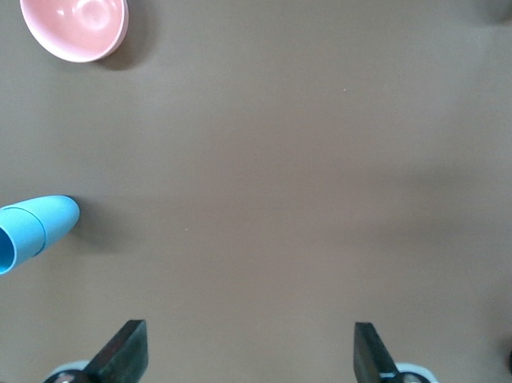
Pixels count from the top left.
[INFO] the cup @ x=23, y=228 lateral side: left
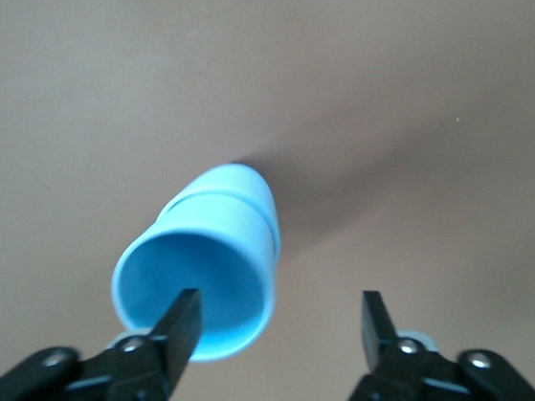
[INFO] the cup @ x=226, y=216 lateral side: left
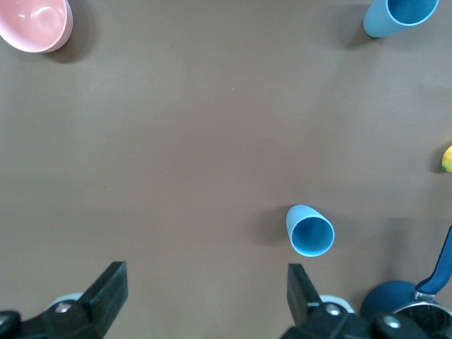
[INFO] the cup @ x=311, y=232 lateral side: right
